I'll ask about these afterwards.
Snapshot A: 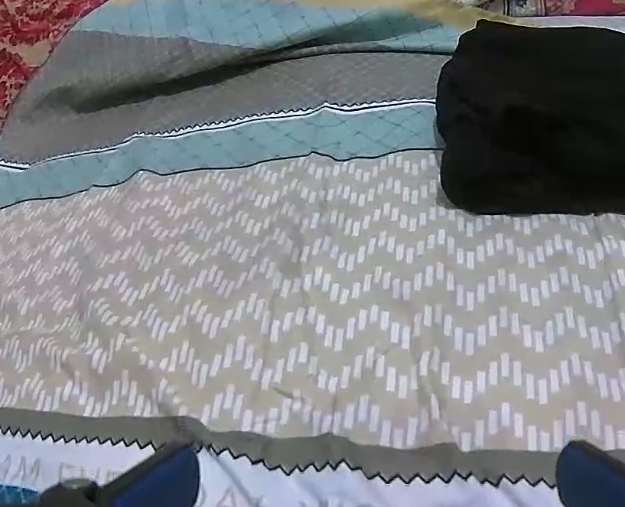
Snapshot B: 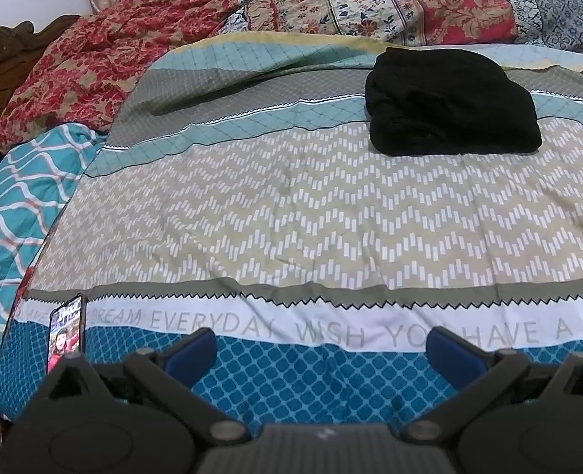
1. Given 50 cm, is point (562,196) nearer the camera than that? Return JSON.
{"value": true}
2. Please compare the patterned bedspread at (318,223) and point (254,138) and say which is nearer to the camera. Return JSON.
{"value": "patterned bedspread at (318,223)"}
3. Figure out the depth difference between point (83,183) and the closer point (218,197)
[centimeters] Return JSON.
{"value_cm": 17.8}
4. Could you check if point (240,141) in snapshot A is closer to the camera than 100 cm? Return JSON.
{"value": true}
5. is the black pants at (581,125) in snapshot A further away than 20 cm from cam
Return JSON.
{"value": true}
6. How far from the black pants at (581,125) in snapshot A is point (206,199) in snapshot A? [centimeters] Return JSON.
{"value_cm": 29.8}
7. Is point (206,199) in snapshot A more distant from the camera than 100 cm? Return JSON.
{"value": false}
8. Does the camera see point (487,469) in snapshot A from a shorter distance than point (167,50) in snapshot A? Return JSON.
{"value": true}
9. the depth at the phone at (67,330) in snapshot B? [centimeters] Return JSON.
{"value_cm": 33.6}
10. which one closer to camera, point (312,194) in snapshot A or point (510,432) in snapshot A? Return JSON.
{"value": "point (510,432) in snapshot A"}
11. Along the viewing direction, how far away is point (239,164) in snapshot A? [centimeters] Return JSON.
{"value_cm": 49.8}
